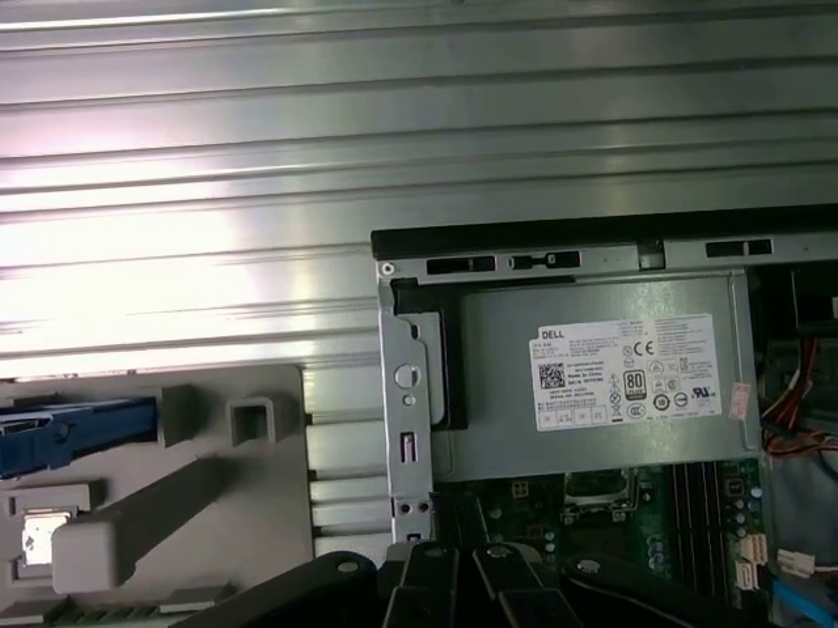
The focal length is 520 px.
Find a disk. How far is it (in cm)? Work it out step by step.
Pixel: (63, 435)
Opposite edges: (70, 403), (81, 456)
Span in the image = sqrt((81 - 70)**2 + (456 - 403)**2) = 54 px
Real span ~ 2.7 cm
Distance = focal length * real span / span in the image = 520 * 2.7 / 54 = 26.0 cm
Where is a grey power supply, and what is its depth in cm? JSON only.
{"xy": [601, 381], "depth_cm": 21.2}
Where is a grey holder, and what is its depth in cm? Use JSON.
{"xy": [170, 497], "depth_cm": 28.7}
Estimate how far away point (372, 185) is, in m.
0.373
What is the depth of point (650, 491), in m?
0.350
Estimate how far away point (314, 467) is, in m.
0.363
